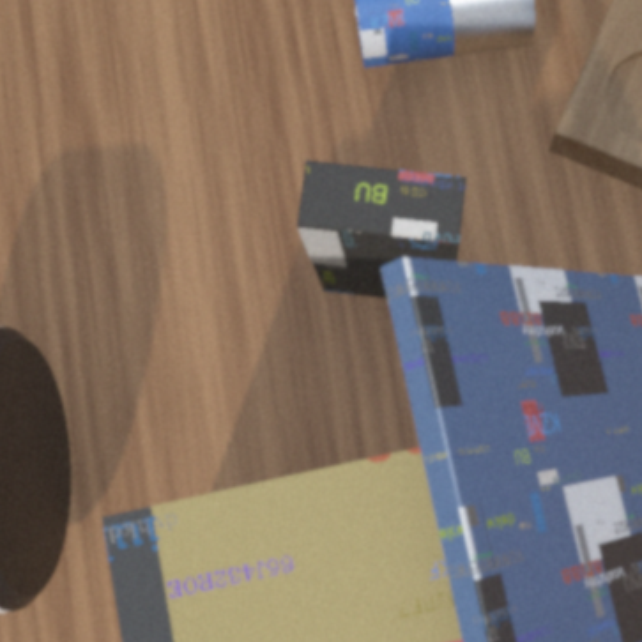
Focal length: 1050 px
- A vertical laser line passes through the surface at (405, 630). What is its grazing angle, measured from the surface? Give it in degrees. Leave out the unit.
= 90
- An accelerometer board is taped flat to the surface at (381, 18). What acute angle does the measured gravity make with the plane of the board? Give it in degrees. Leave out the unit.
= 61
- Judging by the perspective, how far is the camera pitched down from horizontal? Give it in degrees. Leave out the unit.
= 77
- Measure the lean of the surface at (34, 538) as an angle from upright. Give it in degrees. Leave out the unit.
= 0
